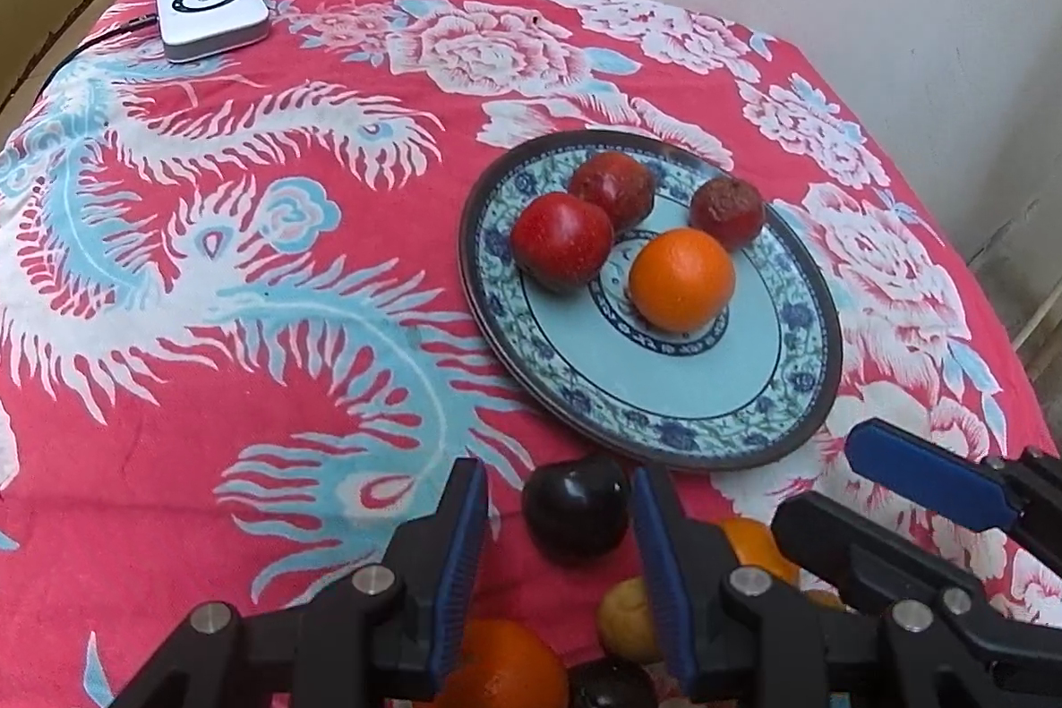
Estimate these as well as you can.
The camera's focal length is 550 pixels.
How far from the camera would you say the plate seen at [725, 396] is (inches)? The camera is 7.0 inches from the plate seen at [725, 396].
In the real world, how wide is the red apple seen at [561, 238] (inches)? The red apple seen at [561, 238]: about 1.2 inches.
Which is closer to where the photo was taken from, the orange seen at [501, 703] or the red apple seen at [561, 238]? That would be the orange.
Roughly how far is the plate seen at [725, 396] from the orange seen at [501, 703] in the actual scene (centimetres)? approx 12.2 centimetres
